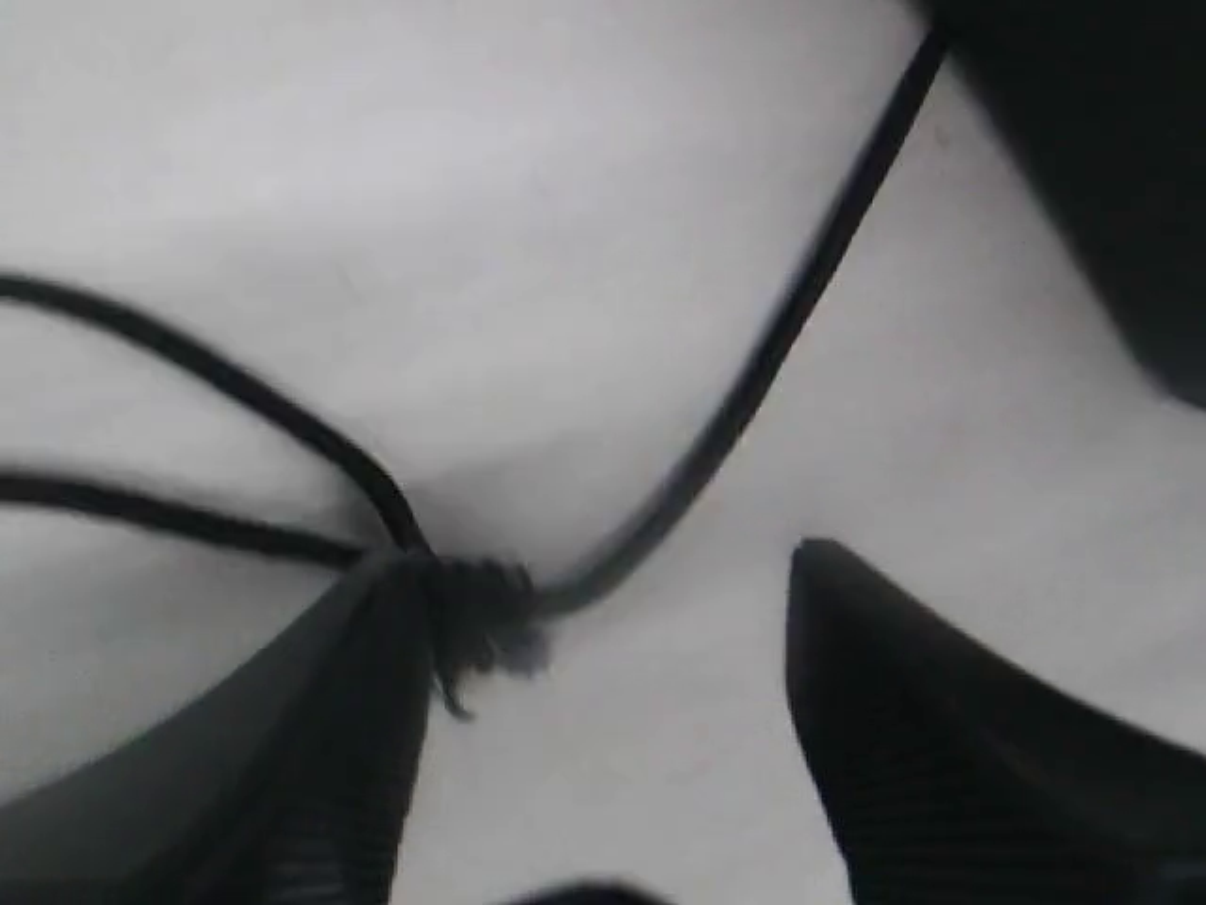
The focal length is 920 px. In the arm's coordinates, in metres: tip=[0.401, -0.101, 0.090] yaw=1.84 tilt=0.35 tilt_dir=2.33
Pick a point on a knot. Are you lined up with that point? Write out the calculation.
Knot: at (479, 602)
Spot straight below the gripper: (465, 460)
Error right in the image ≈ 0.001 m
Error up in the image ≈ -0.034 m
Image right, in the arm's axes = (cos(yaw), sin(yaw)) = (cos(1.84), sin(1.84)) = (-0.266, 0.964)
Image up, in the arm's axes = (-sin(yaw), cos(yaw)) = (-0.964, -0.266)
Move = error right × image right + error up × image up = 0.001 × (-0.266, 0.964) + (-0.034) × (-0.964, -0.266) = (0.033, 0.010) m
New position = tip + move = (0.401, -0.101) + (0.033, 0.010) = (0.434, -0.091) m
Distance to move = √(0.033² + 0.010²) = 0.034 m
Lined up (within 0.02 m)? 0.034 ≥ 0.02, so no
